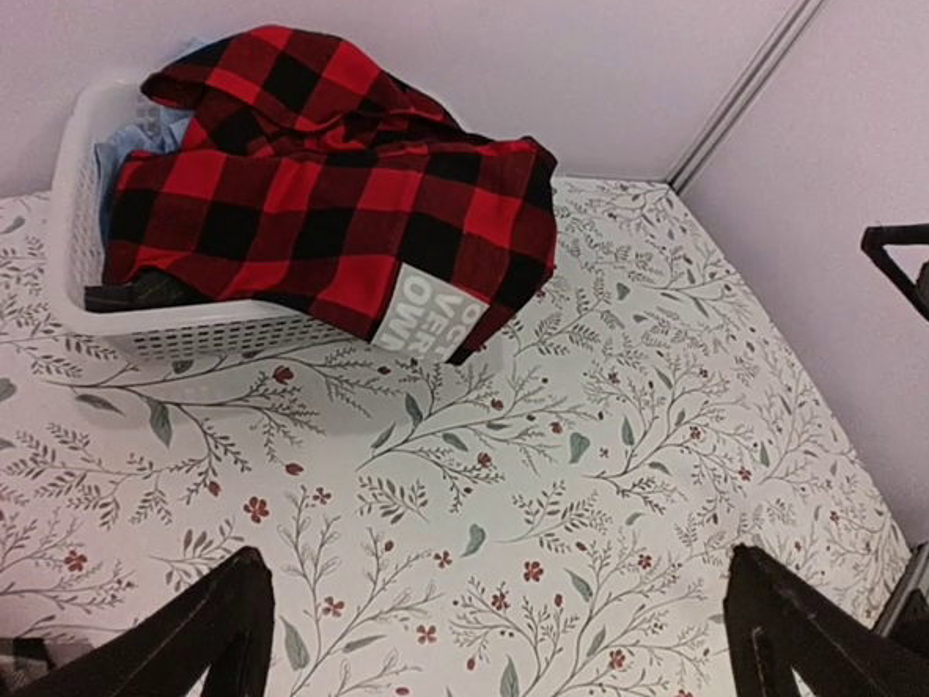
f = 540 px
Q1. Relative to the flannel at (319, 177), does the gripper go away from or toward it when sliding slightly left in the camera's view? Return JSON.
A1. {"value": "toward"}

Q2. If this photo were cropped to just its left half, would most of the flannel survive the crop? Return JSON.
A2. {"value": "yes"}

Q3. If this photo were flipped vertically, which side would the white plastic basket at (71, 257) be on, right or left? Return JSON.
A3. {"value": "left"}

